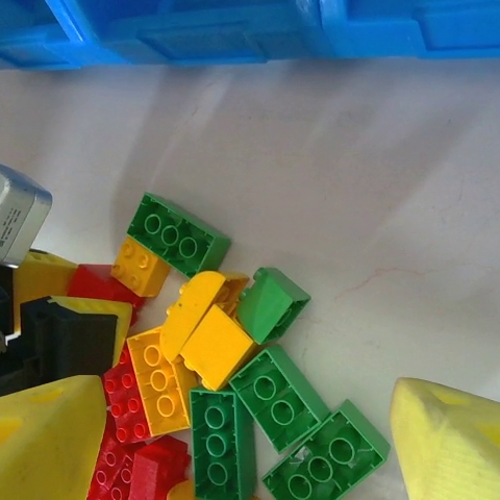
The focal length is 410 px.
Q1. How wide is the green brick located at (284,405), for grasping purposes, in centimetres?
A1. 4.8 cm

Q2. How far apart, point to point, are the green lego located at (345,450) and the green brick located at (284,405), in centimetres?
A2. 3.8 cm

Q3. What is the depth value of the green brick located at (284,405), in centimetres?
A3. 22.8 cm

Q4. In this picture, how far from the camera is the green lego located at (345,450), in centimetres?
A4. 20.9 cm

